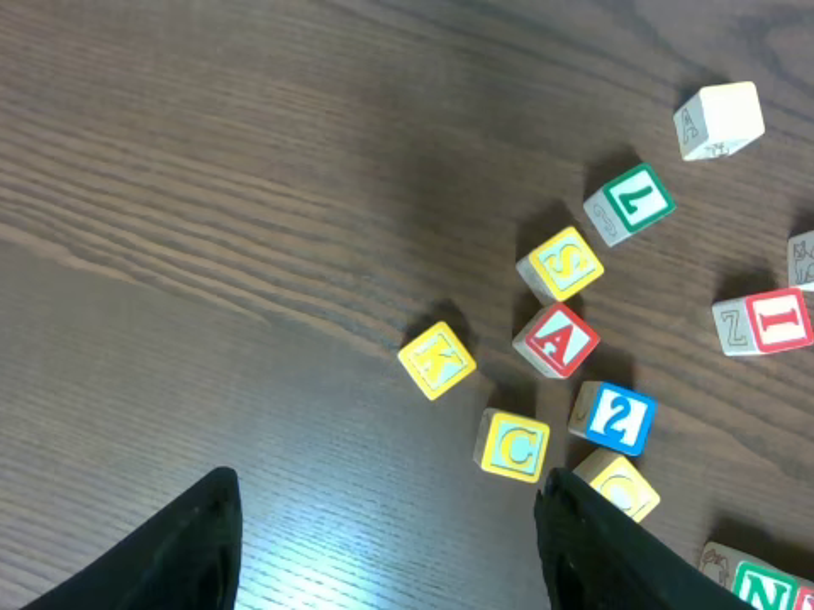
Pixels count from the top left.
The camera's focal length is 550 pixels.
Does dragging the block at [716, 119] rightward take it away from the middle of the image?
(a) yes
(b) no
(a) yes
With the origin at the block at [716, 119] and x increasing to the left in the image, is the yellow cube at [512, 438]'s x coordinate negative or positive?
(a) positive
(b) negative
(a) positive
